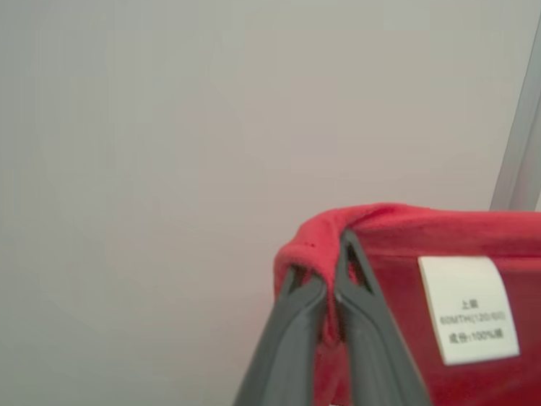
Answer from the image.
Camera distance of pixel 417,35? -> It's 0.302 m away.
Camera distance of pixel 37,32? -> It's 0.274 m away.
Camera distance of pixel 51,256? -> It's 0.320 m away.
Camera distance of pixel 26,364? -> It's 0.342 m away.
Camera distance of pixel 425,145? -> It's 0.334 m away.
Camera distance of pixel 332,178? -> It's 0.331 m away.
